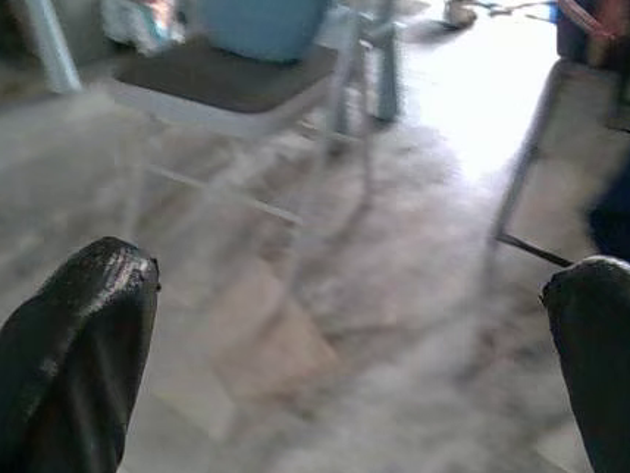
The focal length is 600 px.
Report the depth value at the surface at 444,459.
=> 0.905 m
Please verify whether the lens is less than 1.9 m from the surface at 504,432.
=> Yes
